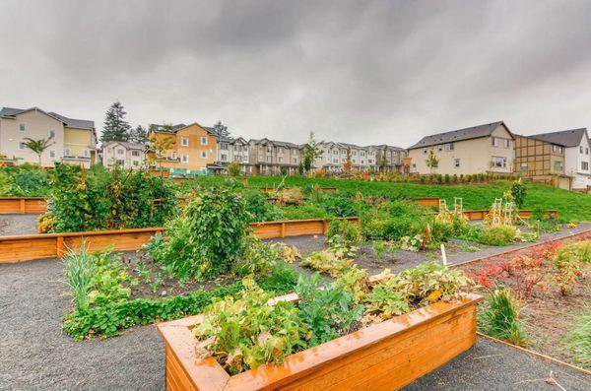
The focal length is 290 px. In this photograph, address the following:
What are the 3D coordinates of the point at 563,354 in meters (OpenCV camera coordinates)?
(2.58, 1.52, 2.74)

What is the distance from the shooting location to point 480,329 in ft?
10.5

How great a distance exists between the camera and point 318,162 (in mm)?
64062

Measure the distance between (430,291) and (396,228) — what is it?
5.56 meters

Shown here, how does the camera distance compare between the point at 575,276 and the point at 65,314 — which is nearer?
the point at 65,314

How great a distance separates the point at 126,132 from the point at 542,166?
7479cm

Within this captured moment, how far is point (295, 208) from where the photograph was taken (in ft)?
36.2

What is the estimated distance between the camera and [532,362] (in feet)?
8.50

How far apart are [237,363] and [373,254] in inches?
222

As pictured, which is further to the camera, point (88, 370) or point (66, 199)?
point (66, 199)

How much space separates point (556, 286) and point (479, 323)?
2298mm

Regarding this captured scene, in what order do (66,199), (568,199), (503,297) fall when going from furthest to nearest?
1. (568,199)
2. (66,199)
3. (503,297)

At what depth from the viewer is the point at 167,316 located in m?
3.37

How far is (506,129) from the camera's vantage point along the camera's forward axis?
37.5 m

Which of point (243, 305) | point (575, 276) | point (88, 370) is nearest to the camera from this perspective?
point (243, 305)

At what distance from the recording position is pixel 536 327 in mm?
3266

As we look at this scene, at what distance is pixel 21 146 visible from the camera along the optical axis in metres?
36.6

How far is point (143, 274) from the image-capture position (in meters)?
4.38

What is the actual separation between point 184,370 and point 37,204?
12186 millimetres

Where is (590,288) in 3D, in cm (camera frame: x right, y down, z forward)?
(454, 142, 439)

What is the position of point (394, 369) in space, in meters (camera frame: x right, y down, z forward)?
(0.75, 1.32, 2.15)

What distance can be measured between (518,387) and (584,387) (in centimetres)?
51

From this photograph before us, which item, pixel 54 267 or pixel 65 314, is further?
pixel 54 267
